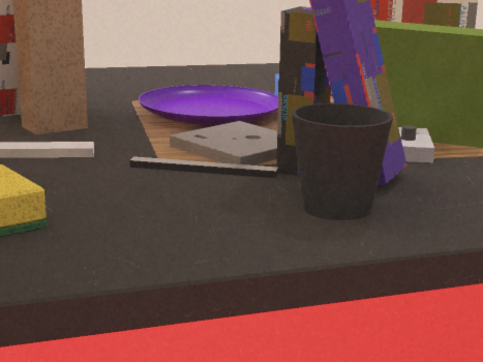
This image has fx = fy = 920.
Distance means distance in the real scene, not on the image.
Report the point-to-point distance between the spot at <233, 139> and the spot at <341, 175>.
22 centimetres.
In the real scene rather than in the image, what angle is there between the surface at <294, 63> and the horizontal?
90 degrees.
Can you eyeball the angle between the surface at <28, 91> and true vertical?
0 degrees.
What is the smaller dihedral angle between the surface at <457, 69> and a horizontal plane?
90 degrees.
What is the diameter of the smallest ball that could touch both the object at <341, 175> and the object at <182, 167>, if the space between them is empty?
6 centimetres.
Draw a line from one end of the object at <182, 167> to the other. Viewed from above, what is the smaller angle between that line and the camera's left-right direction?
10 degrees.
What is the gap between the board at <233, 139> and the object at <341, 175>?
10 centimetres.
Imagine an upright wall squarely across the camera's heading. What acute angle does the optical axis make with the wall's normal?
17 degrees.
